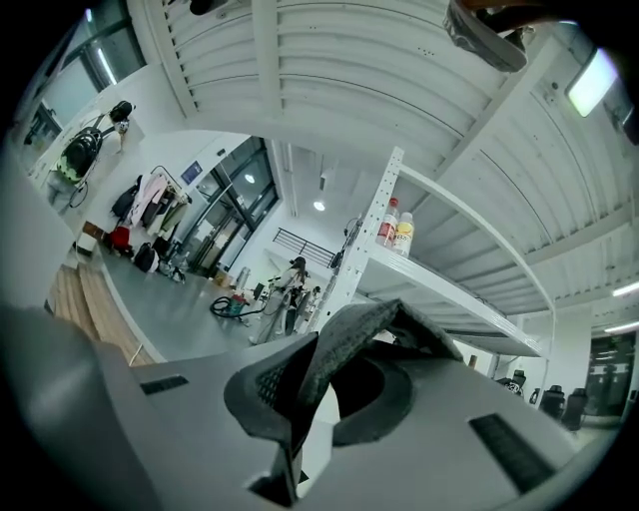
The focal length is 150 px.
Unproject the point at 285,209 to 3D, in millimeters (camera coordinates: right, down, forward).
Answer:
(-1821, -2336, 6811)

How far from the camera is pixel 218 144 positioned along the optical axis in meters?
2.34

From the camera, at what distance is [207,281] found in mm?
4037

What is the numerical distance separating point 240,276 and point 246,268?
0.40m

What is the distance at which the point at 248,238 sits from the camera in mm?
5670

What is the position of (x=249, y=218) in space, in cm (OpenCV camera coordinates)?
(-273.1, -148.4, 510.4)

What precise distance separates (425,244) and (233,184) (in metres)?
4.72

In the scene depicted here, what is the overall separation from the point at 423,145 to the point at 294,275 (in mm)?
2289

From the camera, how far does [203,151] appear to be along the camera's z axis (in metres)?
2.13

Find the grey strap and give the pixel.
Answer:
(349, 334)

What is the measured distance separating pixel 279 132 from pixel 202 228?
11.236 feet

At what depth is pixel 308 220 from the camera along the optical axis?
22.216 feet

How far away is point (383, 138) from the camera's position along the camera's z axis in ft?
3.96

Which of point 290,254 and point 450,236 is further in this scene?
point 290,254

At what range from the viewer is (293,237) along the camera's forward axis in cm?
657.4

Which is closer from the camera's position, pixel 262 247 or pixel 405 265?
pixel 405 265

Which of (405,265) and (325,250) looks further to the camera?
(325,250)

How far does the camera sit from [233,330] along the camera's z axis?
2.11 m
